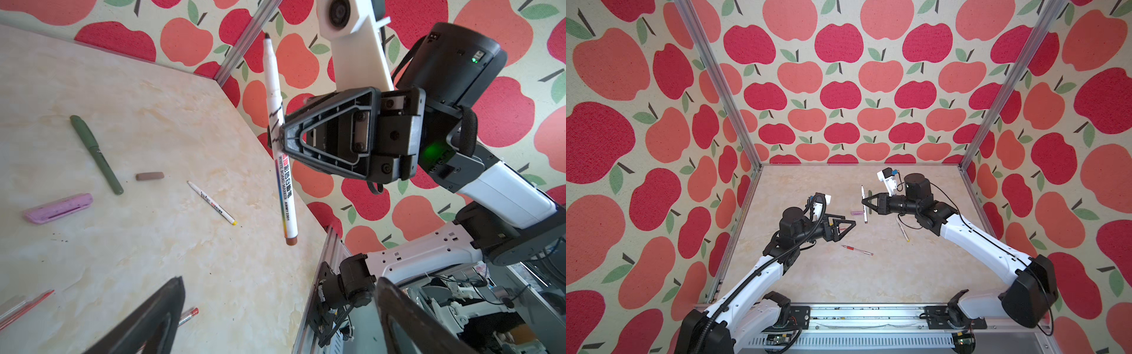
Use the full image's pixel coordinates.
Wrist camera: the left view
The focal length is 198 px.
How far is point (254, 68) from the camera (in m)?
0.790
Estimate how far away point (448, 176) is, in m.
0.225
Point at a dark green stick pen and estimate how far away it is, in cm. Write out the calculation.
Location: (96, 153)
Edges: (73, 115), (122, 194)
Size in pixels = √((122 - 73)² + (194 - 115)²) = 93 px
Actual size ≈ 14.0 cm
Depth = focal length × actual size / size in pixels = 198 × 14.0 / 93 = 29.8 cm
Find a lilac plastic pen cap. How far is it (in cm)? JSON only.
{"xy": [58, 208], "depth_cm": 23.6}
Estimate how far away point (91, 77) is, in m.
0.382
